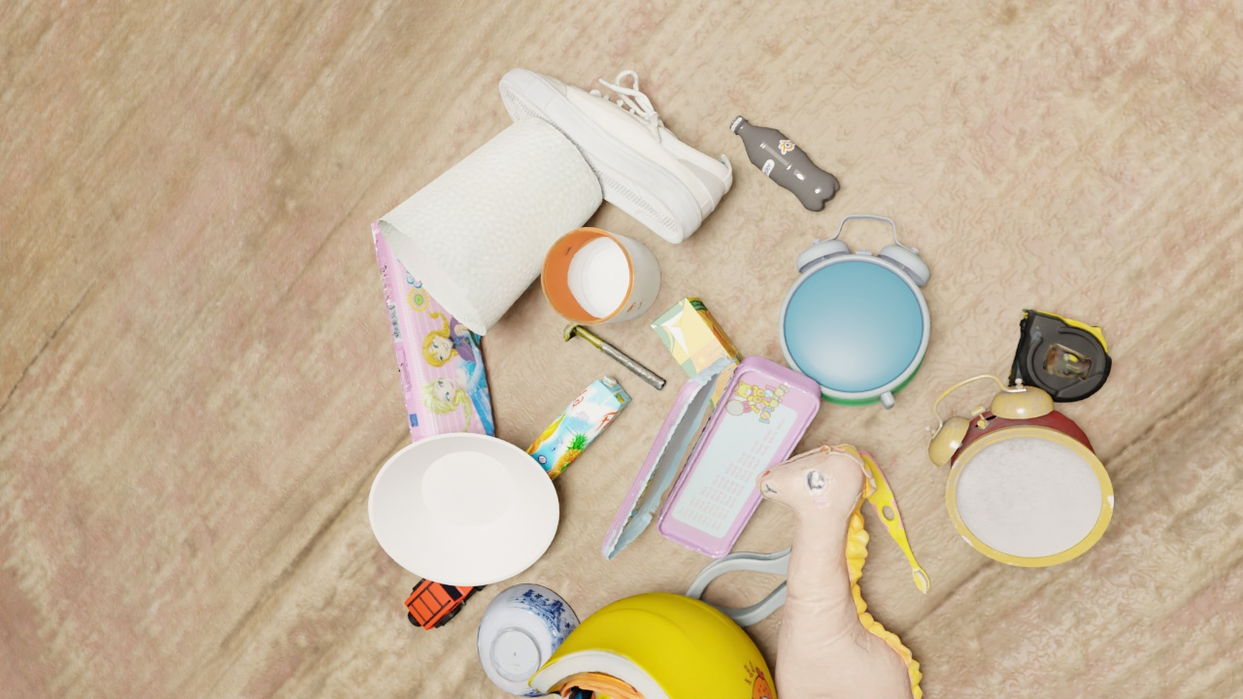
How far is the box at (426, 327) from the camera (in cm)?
87.7
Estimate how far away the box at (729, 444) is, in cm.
75.2
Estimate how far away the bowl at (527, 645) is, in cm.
87.3
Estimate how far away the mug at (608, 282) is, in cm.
79.6
